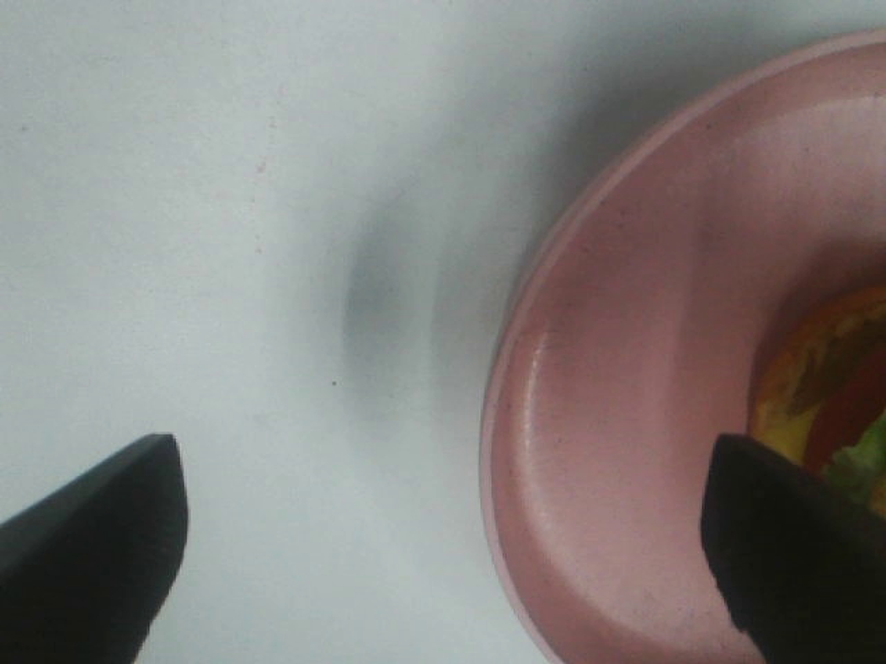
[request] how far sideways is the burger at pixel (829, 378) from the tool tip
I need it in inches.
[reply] right 3.8 in
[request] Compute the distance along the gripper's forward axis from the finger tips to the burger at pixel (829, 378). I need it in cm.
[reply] approximately 5.1 cm
